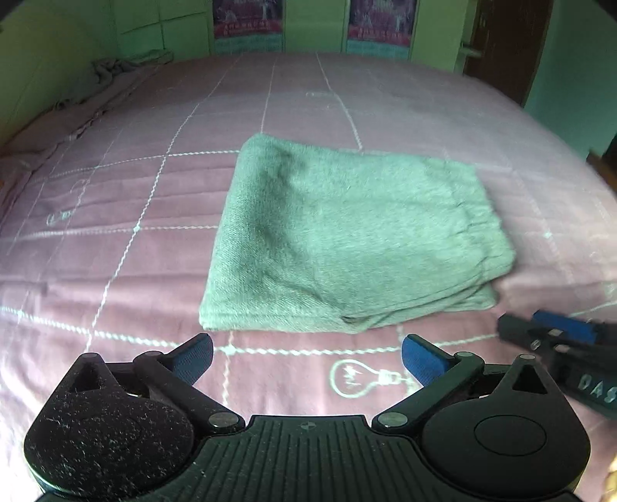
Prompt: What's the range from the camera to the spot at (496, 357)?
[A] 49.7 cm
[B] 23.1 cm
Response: [B]

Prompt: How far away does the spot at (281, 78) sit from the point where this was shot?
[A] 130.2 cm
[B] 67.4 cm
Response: [B]

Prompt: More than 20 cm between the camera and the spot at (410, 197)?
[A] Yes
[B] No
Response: [A]

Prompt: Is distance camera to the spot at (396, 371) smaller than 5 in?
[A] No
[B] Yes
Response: [A]

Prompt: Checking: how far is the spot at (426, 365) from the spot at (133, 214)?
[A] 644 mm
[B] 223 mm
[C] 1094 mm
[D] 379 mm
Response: [D]

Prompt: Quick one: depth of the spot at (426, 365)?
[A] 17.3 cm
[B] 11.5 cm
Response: [B]

